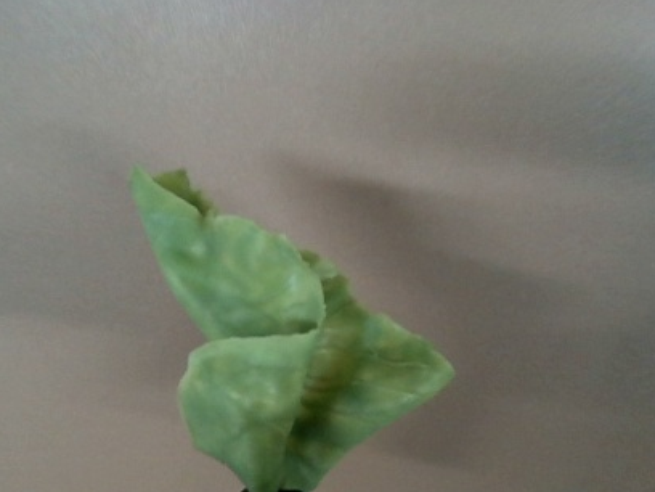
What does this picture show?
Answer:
A crumpled, folded green leaf that looks like lettuce stands out against a plain grayish-brown surface.
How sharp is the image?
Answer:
It is somewhat soft and blurry, with little fine detail.
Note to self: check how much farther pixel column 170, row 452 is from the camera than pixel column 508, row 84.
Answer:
Around 6.1 cm.
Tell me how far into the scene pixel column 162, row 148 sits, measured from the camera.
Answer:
Around 26.1 cm.
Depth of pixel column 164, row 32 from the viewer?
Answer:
Around 24.8 cm.
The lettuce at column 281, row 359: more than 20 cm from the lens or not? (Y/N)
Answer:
N.
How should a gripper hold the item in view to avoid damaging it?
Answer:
Gently, with a light grip
